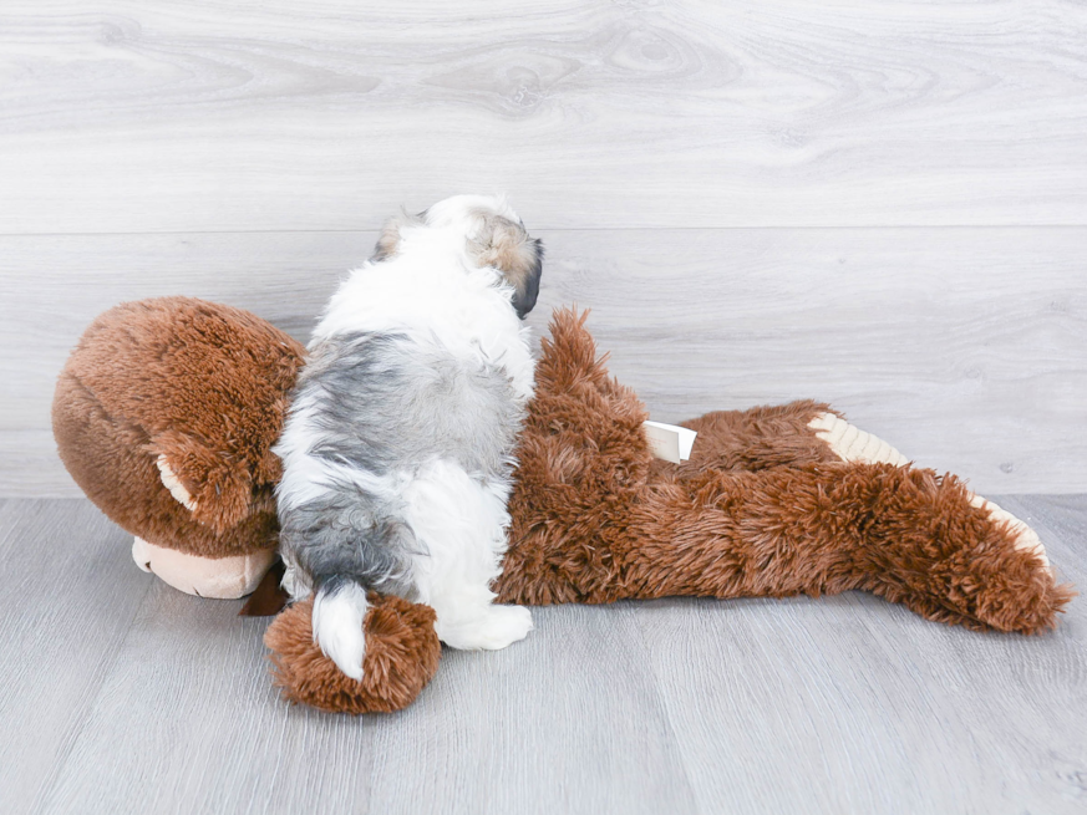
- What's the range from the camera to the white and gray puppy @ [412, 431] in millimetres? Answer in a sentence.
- The distance between the lens and the white and gray puppy @ [412, 431] is 629 millimetres.
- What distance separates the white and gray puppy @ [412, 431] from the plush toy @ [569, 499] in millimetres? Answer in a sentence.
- The actual distance between the white and gray puppy @ [412, 431] and the plush toy @ [569, 499] is close to 123 millimetres.
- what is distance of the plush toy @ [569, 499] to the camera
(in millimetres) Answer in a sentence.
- From the lens, the plush toy @ [569, 499] is about 700 millimetres away.
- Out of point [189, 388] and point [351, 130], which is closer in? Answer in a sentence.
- Between point [351, 130] and point [189, 388], the nearer to the camera turns out to be point [189, 388].
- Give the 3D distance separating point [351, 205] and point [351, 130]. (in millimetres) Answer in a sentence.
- Point [351, 130] lies at a distance from point [351, 205] of about 51 millimetres.
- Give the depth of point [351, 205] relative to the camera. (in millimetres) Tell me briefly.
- Point [351, 205] appears at a camera distance of 786 millimetres.
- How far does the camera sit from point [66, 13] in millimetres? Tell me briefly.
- Point [66, 13] appears at a camera distance of 750 millimetres.
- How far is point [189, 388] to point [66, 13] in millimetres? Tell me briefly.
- As the crow flies, point [189, 388] to point [66, 13] is 282 millimetres.
